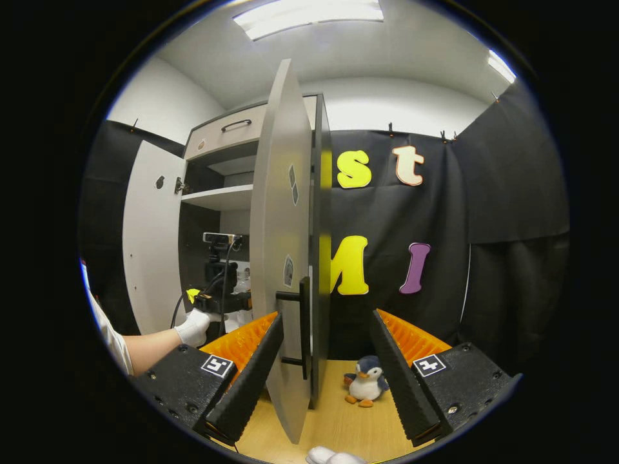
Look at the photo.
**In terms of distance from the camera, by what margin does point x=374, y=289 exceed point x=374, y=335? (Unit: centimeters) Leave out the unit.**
75.0

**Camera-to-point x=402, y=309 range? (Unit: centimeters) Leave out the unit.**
85.4

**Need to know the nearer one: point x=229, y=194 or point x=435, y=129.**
point x=229, y=194

